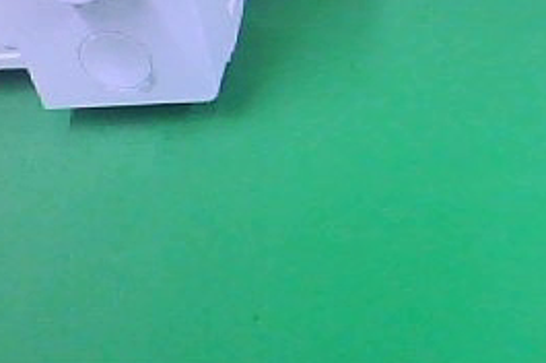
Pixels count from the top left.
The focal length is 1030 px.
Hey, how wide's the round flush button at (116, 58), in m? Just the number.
0.03
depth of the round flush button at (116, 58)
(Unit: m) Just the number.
0.50
